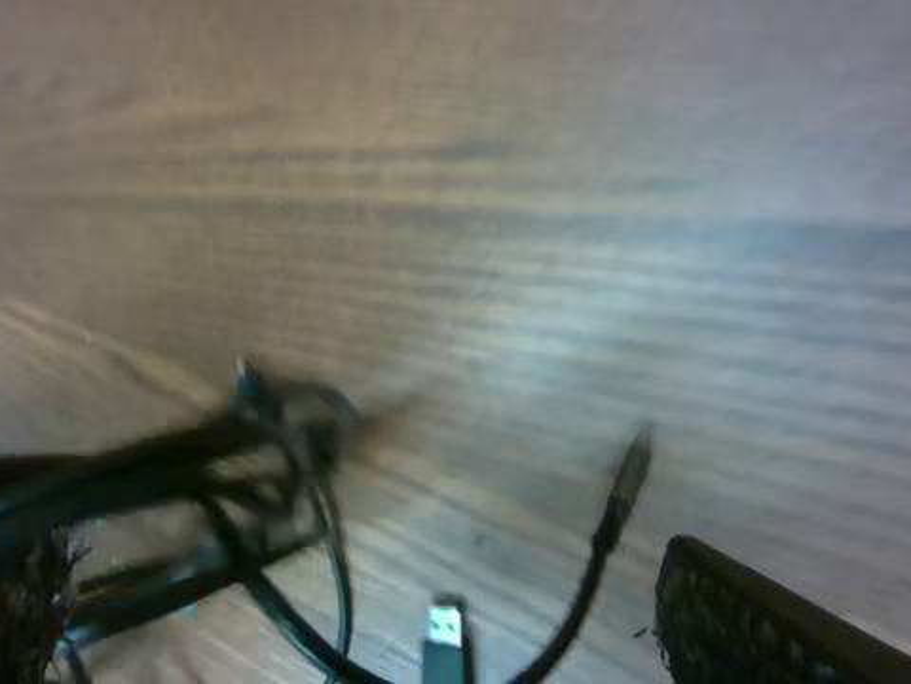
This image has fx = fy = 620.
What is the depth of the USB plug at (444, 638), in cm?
22.4
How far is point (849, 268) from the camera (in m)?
0.187
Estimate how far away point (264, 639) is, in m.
0.252
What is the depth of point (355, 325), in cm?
24.8
